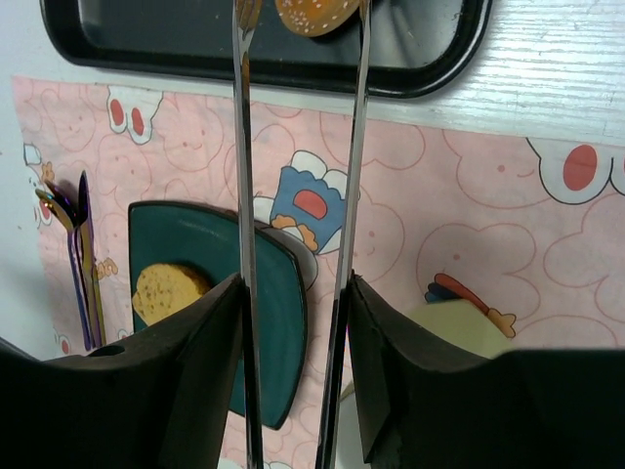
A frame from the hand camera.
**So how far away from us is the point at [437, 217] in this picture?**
The point at [437, 217] lies at roughly 23.5 centimetres from the camera.

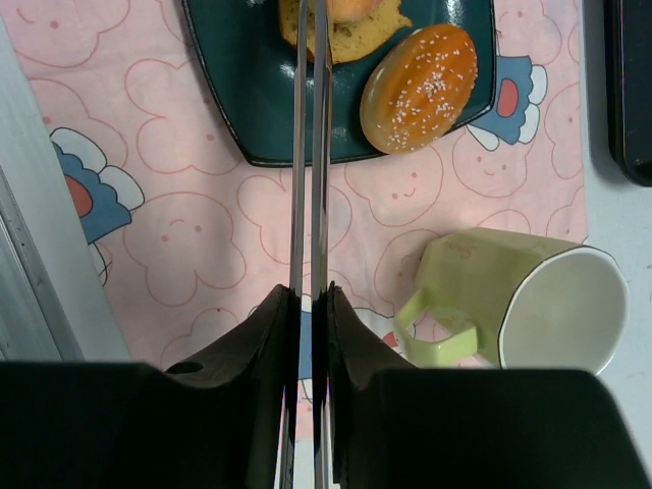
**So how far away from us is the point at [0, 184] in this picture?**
The point at [0, 184] lies at roughly 22.0 centimetres from the camera.

